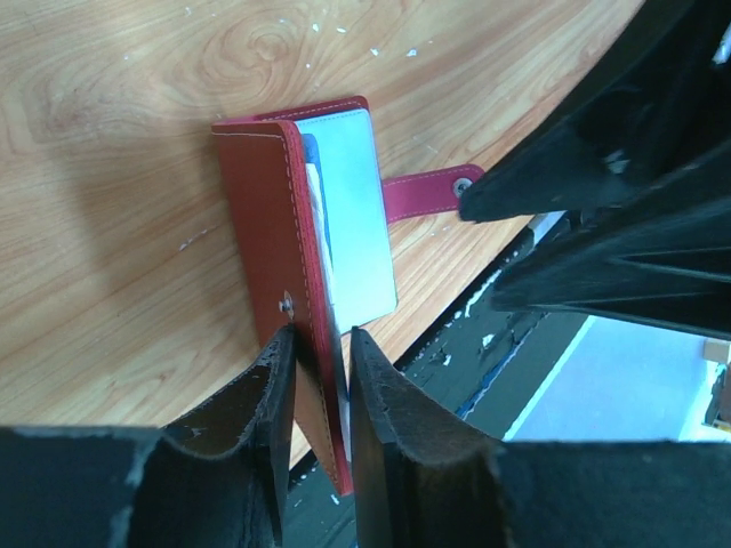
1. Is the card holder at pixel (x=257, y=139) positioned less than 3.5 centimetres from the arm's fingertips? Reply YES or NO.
NO
